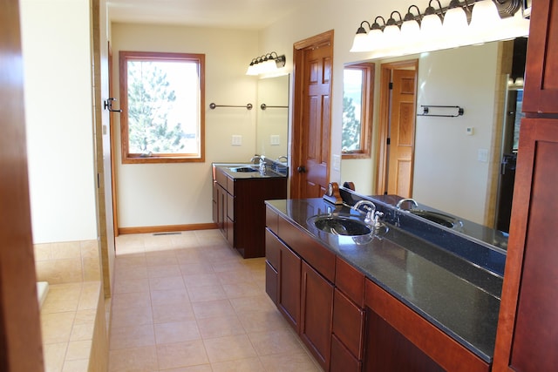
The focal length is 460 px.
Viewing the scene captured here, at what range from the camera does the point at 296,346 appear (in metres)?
2.92

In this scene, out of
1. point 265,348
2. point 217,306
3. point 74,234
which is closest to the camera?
point 74,234

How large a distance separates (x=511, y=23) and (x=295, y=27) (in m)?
2.64

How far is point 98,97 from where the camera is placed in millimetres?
2723

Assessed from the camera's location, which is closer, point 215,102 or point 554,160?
point 554,160

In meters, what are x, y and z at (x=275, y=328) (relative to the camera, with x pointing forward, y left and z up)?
(3.15, 0.03, -0.98)

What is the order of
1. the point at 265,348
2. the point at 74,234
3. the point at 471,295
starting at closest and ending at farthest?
the point at 471,295, the point at 74,234, the point at 265,348

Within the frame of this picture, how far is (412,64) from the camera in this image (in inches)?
102

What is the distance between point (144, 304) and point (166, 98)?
2.78 metres

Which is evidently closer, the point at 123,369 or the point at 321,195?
the point at 123,369

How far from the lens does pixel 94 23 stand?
273 cm

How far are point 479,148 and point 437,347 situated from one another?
99 centimetres

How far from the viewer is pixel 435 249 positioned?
7.39ft

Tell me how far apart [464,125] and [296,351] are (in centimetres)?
168

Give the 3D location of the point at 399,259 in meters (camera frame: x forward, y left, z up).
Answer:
(2.11, -0.56, -0.34)

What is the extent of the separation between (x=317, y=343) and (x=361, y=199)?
3.45 ft

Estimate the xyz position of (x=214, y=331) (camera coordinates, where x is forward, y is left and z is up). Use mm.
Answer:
(3092, 433, -985)

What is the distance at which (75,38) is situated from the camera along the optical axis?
7.46 ft

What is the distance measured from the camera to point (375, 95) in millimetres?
3006

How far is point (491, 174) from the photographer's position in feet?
6.67

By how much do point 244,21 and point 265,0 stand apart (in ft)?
3.43

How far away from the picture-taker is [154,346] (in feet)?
9.48

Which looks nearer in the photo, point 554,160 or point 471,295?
point 554,160
